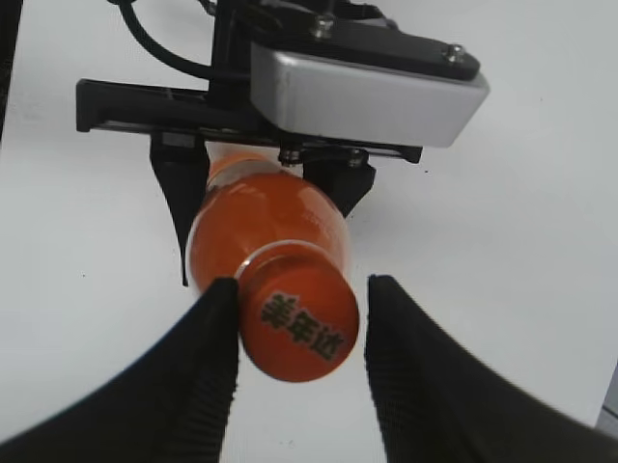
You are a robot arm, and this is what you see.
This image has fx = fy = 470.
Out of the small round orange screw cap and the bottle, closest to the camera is the small round orange screw cap.
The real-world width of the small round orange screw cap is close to 3cm.
